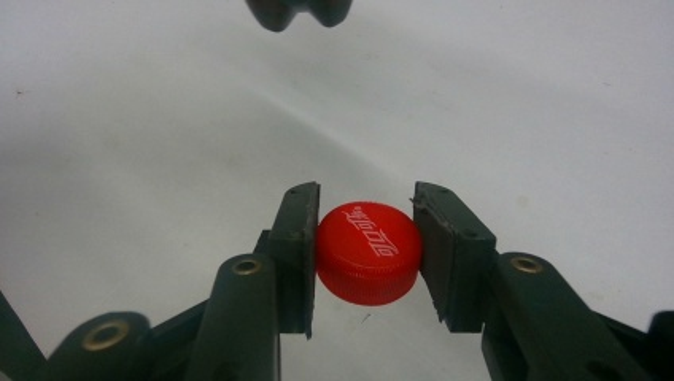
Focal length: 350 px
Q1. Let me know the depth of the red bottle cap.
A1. Measured from the camera, the red bottle cap is 86 millimeters away.

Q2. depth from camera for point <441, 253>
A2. Point <441, 253> lies at roughly 80 millimeters from the camera.

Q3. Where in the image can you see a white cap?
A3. I can't see the white cap here.

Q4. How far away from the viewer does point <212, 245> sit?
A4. The distance from the camera to point <212, 245> is 199 millimeters.

